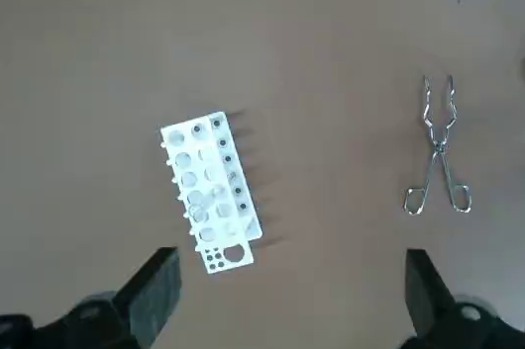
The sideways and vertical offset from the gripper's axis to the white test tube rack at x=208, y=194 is 14.9 centimetres left and 8.9 centimetres down.
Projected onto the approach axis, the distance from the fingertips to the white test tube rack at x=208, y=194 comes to 37.5 centimetres.
